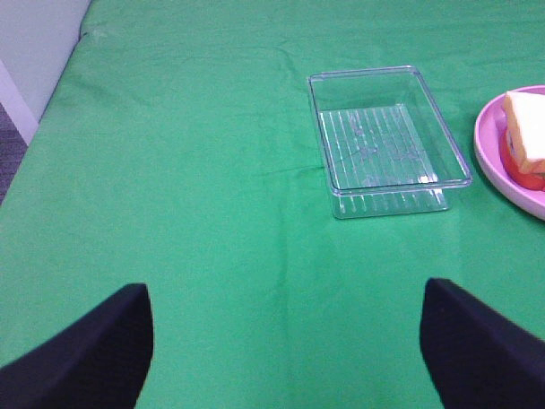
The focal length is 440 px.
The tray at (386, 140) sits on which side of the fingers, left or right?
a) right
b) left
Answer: a
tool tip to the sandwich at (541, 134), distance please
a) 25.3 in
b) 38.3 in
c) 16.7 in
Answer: c
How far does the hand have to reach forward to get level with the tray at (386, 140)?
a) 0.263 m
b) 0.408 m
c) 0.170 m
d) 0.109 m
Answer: b
